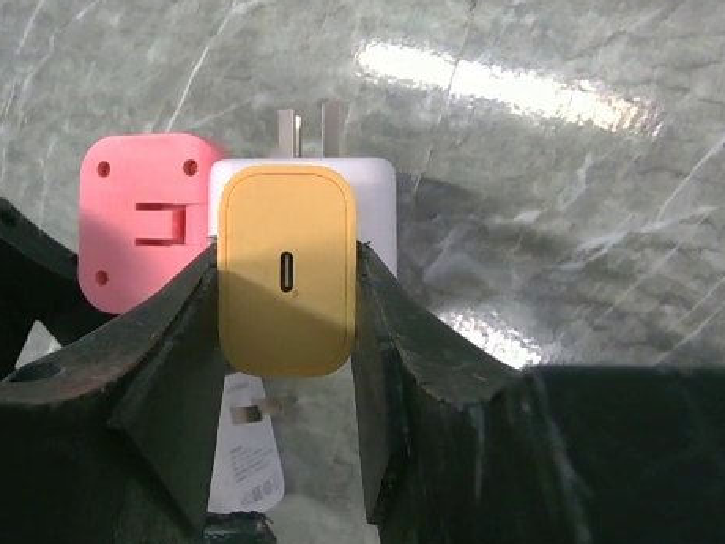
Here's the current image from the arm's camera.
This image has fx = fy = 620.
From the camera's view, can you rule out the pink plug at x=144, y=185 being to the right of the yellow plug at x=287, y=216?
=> yes
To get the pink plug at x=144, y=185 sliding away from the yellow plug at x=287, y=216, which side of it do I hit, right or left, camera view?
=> right
